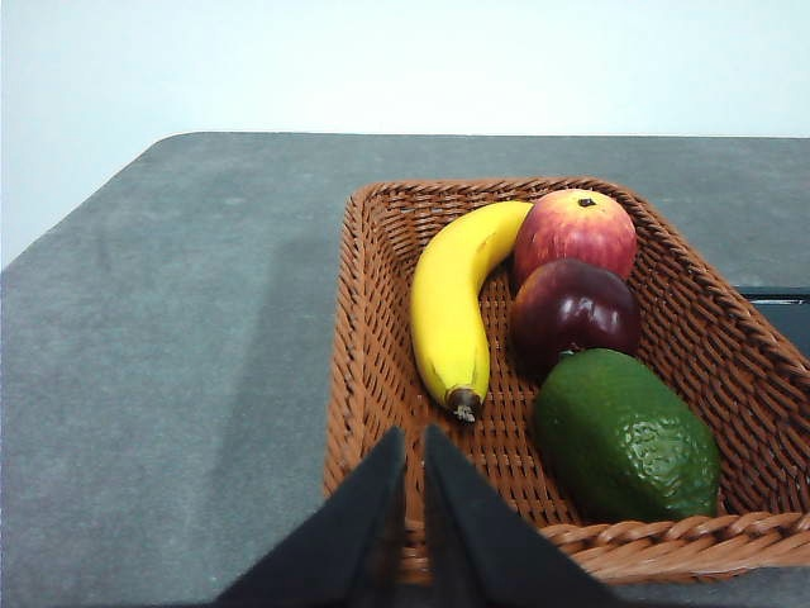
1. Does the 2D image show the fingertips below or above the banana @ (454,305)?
below
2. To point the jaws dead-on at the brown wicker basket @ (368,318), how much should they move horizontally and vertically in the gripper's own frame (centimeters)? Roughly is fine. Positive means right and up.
-2, -3
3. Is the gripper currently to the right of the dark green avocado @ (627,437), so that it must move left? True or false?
false
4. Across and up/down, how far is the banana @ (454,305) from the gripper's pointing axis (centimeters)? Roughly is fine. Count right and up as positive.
2, -3
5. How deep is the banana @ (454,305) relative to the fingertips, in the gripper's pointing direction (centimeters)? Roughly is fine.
18
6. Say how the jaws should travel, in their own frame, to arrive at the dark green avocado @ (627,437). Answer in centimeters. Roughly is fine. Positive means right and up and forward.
8, -5, 8
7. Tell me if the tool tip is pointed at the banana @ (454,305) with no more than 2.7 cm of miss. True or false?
false
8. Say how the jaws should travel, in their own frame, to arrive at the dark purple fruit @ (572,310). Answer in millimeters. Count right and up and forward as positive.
75, -29, 153
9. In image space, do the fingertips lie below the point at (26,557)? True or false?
false
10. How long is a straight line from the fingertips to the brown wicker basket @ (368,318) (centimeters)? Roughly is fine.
15
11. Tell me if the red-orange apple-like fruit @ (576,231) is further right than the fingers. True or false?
true
